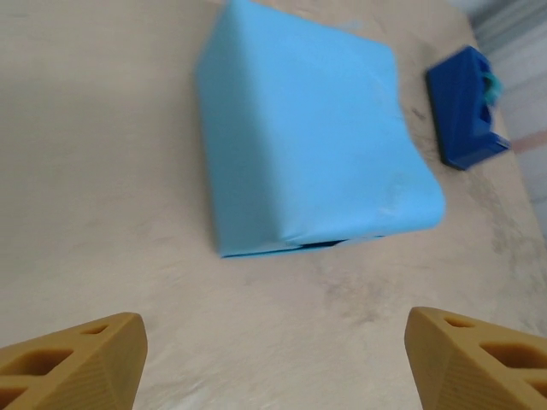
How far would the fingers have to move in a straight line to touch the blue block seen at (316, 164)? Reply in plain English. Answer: The blue block seen at (316, 164) is located 4.5 in from the end effector's fingertips.
